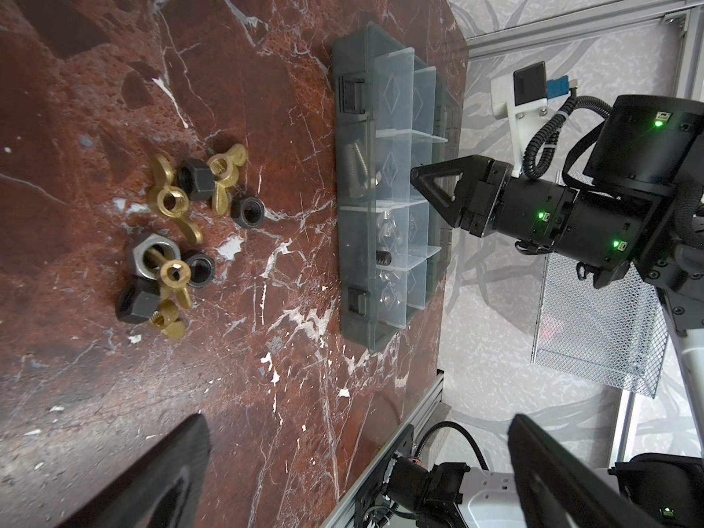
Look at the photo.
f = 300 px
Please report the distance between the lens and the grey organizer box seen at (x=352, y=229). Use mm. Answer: 307 mm.
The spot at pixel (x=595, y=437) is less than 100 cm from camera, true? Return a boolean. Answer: True
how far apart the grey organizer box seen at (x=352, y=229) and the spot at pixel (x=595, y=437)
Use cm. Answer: 70.0 cm.
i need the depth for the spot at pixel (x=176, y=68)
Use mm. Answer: 177 mm.
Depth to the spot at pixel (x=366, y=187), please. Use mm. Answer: 287 mm.
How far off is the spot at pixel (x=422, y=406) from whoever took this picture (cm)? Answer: 65.4 cm.
